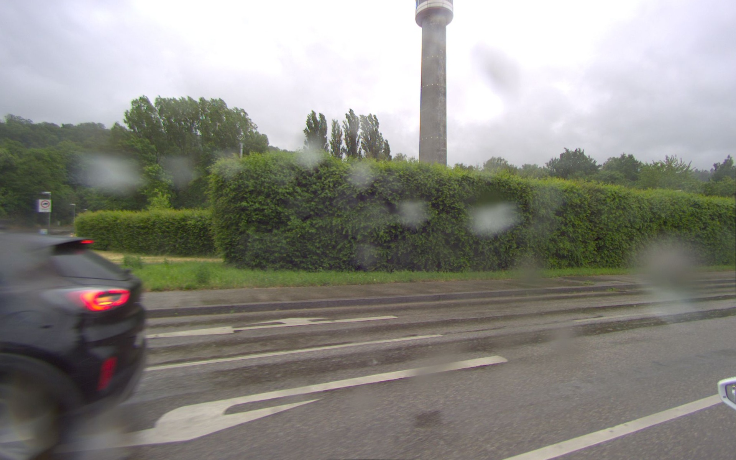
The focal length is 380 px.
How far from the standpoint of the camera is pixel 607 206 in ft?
58.1

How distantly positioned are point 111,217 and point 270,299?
19.1m

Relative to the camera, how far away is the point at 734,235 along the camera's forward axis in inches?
901

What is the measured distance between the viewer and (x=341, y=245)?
42.7ft

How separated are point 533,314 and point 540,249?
8.68ft

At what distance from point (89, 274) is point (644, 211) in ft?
74.9

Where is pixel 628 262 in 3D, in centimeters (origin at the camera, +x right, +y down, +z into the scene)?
(1290, 144, 1888)

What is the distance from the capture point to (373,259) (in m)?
13.4

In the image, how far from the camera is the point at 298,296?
12684 millimetres

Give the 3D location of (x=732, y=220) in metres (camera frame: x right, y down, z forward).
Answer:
(21.63, -0.70, 22.59)

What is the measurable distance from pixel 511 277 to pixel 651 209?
1133cm

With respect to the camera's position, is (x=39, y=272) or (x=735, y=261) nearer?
(x=39, y=272)

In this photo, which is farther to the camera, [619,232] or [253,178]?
[619,232]

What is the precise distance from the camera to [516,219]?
49.8ft

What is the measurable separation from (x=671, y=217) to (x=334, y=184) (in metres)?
18.7

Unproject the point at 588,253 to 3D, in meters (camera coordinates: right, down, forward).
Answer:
(10.10, 0.95, 17.47)

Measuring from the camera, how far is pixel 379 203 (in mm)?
13370

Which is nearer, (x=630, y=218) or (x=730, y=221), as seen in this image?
(x=630, y=218)

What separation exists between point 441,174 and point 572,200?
683cm

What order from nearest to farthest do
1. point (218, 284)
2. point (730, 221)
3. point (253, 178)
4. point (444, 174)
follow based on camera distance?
1. point (218, 284)
2. point (253, 178)
3. point (444, 174)
4. point (730, 221)

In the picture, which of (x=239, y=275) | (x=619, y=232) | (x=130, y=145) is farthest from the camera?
(x=130, y=145)

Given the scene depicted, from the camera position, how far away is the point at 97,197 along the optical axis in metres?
74.8

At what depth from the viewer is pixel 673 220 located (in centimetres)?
2006
